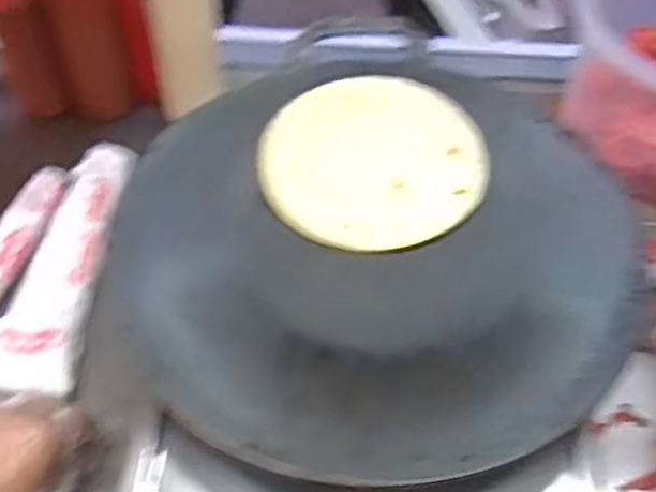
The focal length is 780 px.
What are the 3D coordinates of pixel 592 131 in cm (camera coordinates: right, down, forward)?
(24.4, -10.3, 73.0)

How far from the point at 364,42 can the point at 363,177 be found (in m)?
0.14

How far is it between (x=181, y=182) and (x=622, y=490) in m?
0.36

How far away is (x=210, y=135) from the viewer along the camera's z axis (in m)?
0.56

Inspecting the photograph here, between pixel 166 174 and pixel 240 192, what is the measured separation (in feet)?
0.16

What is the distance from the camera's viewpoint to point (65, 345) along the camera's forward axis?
599 mm

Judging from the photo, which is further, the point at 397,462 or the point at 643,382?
the point at 643,382

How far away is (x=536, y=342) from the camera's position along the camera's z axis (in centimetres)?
45.2

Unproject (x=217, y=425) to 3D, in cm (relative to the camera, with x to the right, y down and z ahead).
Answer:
(-5.9, 9.6, 41.0)

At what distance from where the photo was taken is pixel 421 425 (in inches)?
16.64

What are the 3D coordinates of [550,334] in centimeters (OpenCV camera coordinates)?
(13.1, 5.3, 45.3)

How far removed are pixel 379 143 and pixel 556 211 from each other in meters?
0.13

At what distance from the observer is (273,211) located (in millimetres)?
527

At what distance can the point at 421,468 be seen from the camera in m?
0.40

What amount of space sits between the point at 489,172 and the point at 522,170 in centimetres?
2.2

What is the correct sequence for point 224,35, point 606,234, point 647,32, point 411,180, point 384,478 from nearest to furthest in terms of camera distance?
point 384,478
point 606,234
point 411,180
point 647,32
point 224,35

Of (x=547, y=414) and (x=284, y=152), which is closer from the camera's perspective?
(x=547, y=414)

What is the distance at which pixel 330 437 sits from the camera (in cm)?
41.5

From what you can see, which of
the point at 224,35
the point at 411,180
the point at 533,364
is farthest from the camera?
the point at 224,35

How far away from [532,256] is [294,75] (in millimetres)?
230

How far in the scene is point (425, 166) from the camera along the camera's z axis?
0.55 metres

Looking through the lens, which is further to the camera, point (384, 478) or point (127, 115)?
point (127, 115)

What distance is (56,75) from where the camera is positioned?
80.9 cm
